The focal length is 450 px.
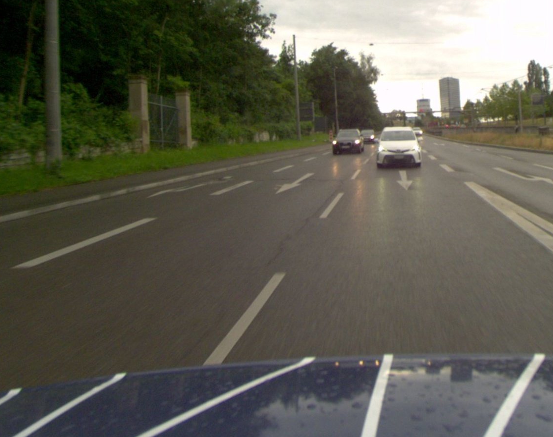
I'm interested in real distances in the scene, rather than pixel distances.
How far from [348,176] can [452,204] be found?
6.84 meters

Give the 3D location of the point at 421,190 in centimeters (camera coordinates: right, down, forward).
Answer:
(373, -63, 1106)

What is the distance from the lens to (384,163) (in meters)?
16.5

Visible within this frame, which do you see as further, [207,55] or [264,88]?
[264,88]

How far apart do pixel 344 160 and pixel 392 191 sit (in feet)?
37.6

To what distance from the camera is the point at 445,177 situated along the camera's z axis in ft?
44.3

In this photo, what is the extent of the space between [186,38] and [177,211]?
29.1 meters

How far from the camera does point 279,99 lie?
50.7m

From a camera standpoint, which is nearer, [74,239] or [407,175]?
[74,239]

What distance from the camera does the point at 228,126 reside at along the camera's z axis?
3393cm

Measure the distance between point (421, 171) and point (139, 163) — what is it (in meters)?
10.9

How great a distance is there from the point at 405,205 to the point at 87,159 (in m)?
14.4

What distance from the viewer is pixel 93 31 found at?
26027 mm

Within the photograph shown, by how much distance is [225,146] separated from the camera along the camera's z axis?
1140 inches

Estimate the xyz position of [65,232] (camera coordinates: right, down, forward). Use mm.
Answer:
(-3552, 147, 9320)

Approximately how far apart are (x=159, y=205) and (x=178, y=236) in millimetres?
3682

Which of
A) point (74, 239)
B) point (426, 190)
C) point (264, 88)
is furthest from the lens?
point (264, 88)

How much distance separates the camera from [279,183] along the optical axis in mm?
14595

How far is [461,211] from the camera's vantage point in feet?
26.9

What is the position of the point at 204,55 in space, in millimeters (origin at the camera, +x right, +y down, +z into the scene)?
(-5428, -12716, 35665)

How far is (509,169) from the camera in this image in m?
14.4

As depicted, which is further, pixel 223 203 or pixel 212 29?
pixel 212 29

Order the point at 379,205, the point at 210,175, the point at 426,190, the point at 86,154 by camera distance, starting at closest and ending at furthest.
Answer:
the point at 379,205, the point at 426,190, the point at 210,175, the point at 86,154
